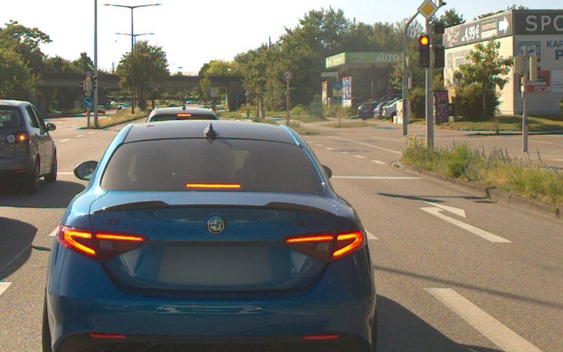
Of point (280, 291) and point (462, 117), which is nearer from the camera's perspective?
point (280, 291)

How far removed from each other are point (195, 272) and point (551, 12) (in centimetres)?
5504

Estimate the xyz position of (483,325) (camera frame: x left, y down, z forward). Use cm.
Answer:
(-145, 102, 690)

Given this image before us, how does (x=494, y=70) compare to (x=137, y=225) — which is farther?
(x=494, y=70)

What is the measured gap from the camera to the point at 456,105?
56585mm

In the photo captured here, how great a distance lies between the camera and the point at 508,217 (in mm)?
14011

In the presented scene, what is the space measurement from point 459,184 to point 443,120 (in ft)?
124

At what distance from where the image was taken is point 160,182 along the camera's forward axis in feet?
15.9

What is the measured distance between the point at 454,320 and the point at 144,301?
3.28m

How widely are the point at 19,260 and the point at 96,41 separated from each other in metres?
52.9

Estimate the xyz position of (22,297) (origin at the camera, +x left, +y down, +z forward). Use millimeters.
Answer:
(2091, 939, 7456)

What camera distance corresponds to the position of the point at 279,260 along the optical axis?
15.2 ft

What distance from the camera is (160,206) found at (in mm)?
4574

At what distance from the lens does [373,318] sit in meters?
4.75

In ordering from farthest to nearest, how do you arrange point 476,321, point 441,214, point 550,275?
point 441,214 > point 550,275 > point 476,321

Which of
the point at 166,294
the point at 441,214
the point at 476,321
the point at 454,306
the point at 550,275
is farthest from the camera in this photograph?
the point at 441,214

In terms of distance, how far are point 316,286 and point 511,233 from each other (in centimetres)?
796

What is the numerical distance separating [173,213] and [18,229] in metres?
7.27

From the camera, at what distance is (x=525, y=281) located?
875cm

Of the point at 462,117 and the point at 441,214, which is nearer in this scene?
the point at 441,214

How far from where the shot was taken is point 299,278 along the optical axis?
4.69 m

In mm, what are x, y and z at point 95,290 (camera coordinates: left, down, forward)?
(919, 539, 4581)

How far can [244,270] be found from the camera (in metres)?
4.62
